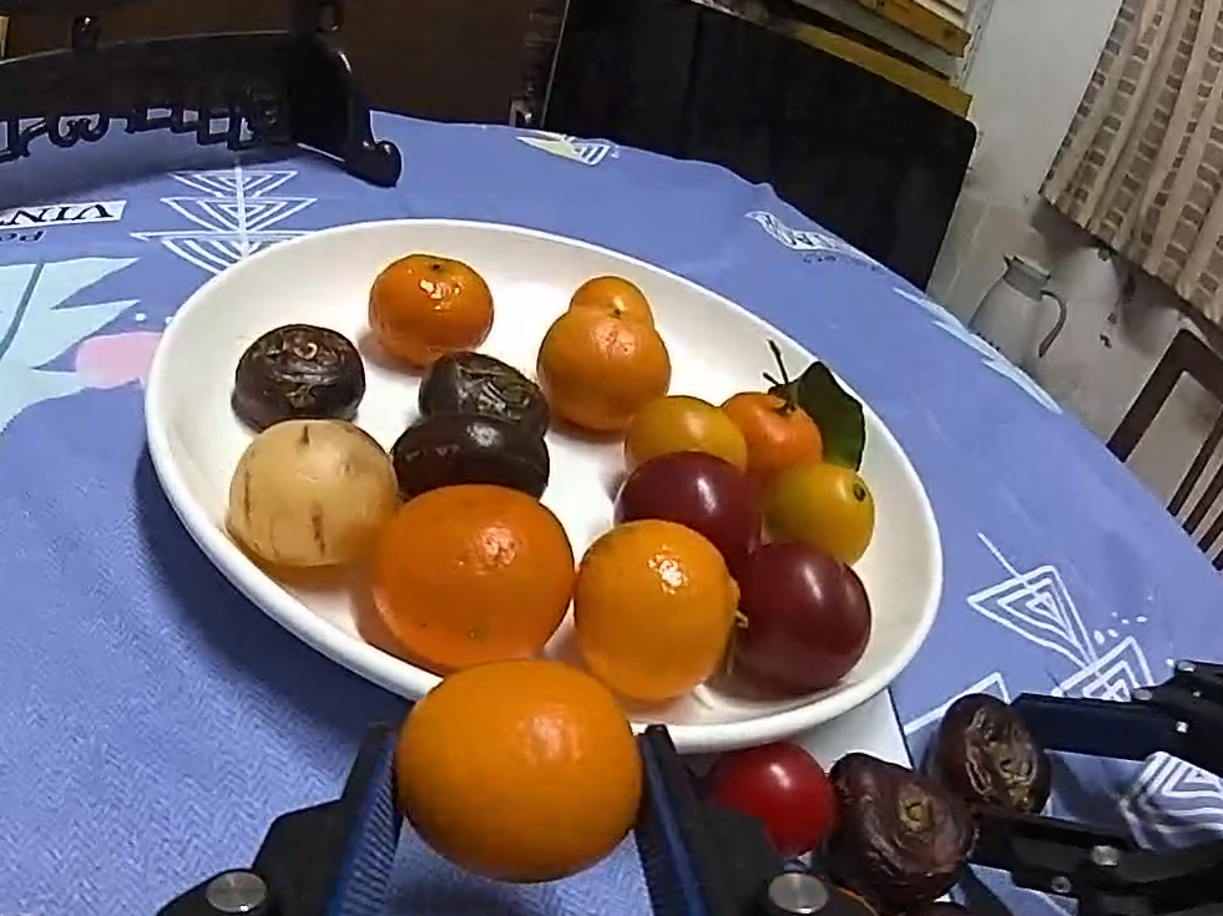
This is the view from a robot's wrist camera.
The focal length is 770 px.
Where, left or right, would the black stand at pixel 77,115 be in a top-bottom flipped copy of the picture? left
Once the photo is flipped top to bottom, which side of the frame holds the black stand at pixel 77,115, right or left? left
